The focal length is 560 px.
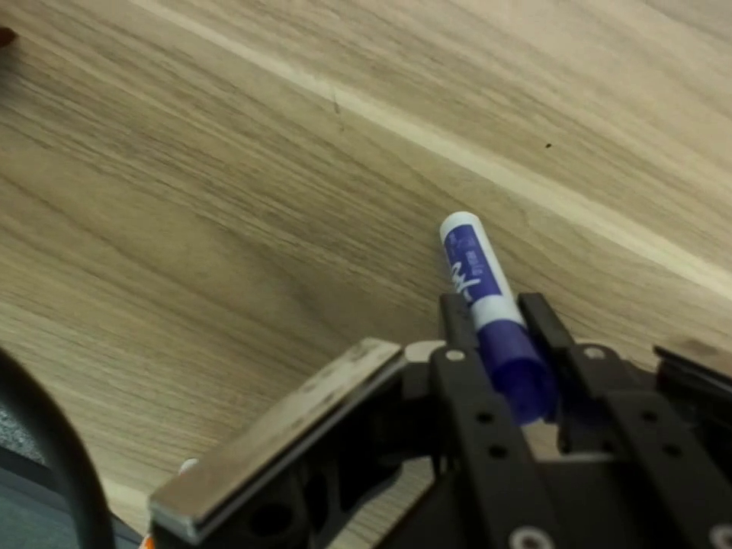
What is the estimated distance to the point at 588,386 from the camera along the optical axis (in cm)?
11.3

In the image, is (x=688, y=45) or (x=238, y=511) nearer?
(x=238, y=511)

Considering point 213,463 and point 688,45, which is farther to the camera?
point 688,45

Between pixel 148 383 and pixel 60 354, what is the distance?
50 millimetres

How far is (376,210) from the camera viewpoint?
244 mm

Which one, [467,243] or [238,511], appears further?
[467,243]

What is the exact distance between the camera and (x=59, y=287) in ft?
0.98

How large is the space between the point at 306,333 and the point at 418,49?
0.457 feet

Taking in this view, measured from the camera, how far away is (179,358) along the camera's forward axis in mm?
303

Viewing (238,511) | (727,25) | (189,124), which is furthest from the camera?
(189,124)

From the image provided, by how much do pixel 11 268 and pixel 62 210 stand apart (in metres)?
0.05

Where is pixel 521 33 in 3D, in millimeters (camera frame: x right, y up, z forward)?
(59, 92, 210)

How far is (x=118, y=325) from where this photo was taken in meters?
0.30

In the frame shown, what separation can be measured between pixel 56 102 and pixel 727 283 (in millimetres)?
300

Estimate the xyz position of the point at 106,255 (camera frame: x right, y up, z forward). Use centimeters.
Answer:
(-12.8, 1.0, 28.6)

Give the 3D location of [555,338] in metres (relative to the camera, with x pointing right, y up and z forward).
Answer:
(0.049, -0.016, 0.141)

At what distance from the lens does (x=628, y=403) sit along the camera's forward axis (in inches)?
3.92

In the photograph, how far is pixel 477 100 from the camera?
0.22m

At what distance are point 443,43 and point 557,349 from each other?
0.14 m

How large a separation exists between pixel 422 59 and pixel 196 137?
0.343 feet

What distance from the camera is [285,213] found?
0.25m

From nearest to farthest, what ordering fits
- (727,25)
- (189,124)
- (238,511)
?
1. (238,511)
2. (727,25)
3. (189,124)

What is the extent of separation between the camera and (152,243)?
278 millimetres
